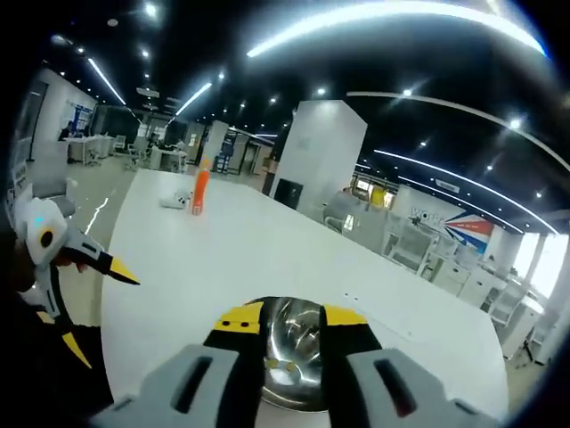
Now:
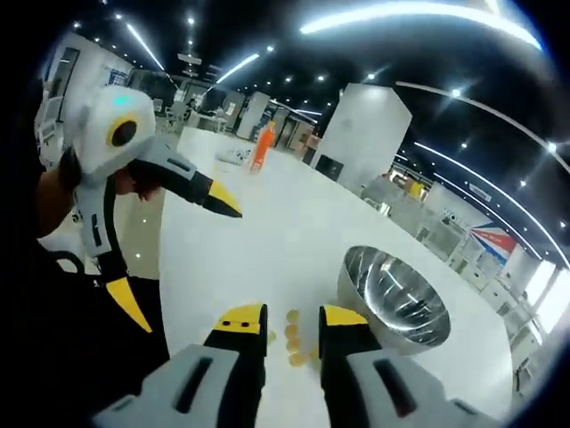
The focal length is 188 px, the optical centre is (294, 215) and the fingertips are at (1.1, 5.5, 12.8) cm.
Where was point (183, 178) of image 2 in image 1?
[92, 259]
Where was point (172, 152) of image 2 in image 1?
[85, 236]
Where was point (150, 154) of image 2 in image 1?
[70, 242]
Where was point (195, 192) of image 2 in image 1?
[102, 268]
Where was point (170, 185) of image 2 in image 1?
[87, 262]
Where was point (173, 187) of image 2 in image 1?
[90, 263]
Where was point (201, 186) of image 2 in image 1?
[105, 263]
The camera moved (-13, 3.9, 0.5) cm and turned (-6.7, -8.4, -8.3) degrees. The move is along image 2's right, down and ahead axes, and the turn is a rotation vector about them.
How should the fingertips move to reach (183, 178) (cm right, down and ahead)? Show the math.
Same point in image 1: (92, 259)
Lens distortion: too large to triangulate
Estimated depth ≈ 15.9 cm
Right of the camera ≈ -10.8 cm
Down from the camera ≈ -3.6 cm
Offset = (right, down, depth) - fingertips = (-10.8, -3.6, 15.9) - (1.1, 5.5, 12.8) = (-11.9, -9.1, 3.1) cm
Would closing now pinch that exact spot? no
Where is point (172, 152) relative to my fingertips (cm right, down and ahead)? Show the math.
Same point in image 1: (85, 236)
Lens distortion: too large to triangulate
Estimated depth ≈ 15.5 cm
Right of the camera ≈ -12.5 cm
Down from the camera ≈ -6.5 cm
Offset = (right, down, depth) - fingertips = (-12.5, -6.5, 15.5) - (1.1, 5.5, 12.8) = (-13.6, -12.0, 2.7) cm
Would closing now pinch that exact spot? no
